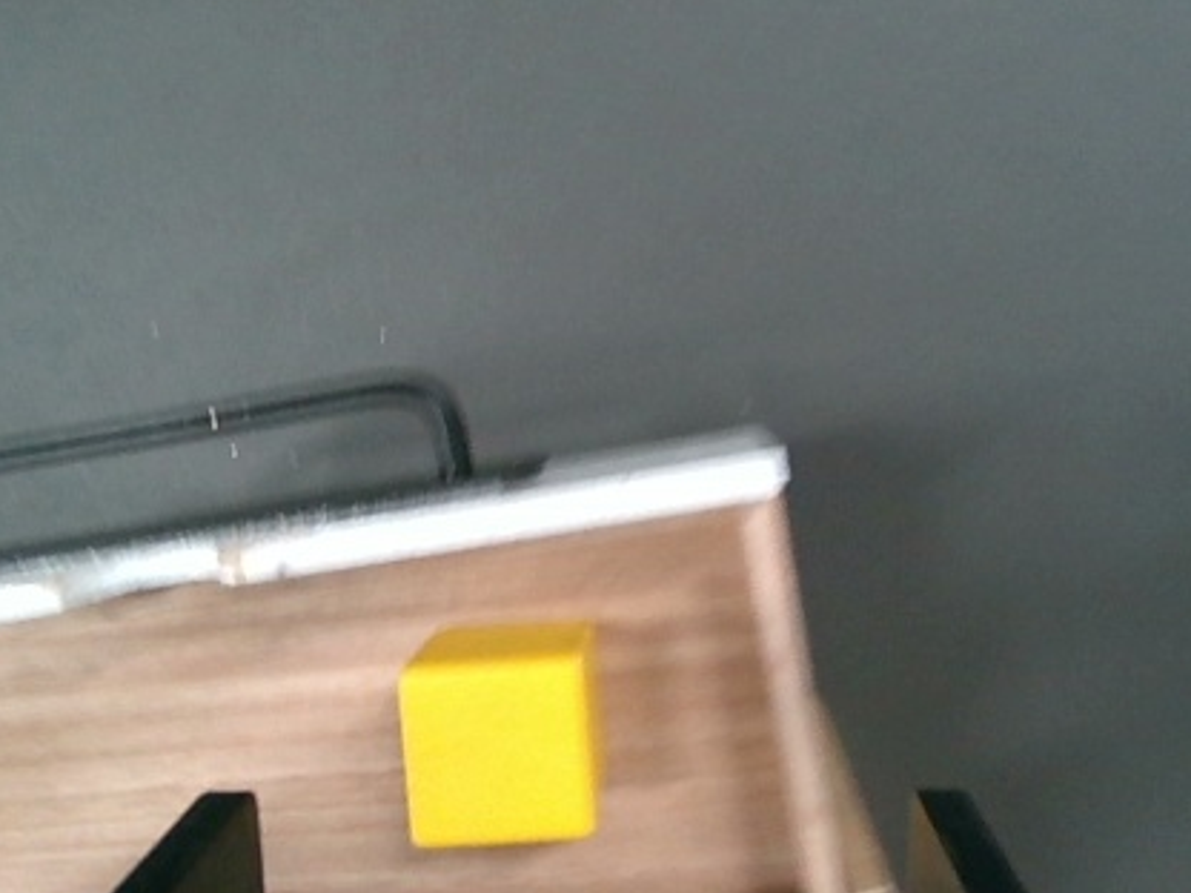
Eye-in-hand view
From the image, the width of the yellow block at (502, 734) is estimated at 5.3 centimetres.
